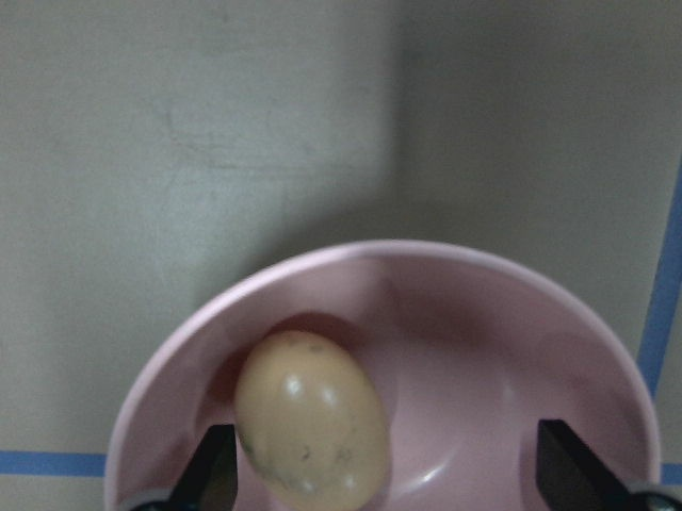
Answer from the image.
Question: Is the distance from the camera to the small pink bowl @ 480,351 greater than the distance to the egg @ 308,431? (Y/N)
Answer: Y

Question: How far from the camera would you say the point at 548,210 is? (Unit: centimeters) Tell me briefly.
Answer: It's about 16.0 cm away.

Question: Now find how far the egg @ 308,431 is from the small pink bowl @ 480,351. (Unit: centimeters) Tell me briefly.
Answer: I get 6.0 cm.

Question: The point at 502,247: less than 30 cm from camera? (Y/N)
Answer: Y

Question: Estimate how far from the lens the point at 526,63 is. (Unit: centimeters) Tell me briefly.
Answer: Approximately 14.8 cm.

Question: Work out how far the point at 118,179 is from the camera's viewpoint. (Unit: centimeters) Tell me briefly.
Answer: About 15.2 cm from the camera.

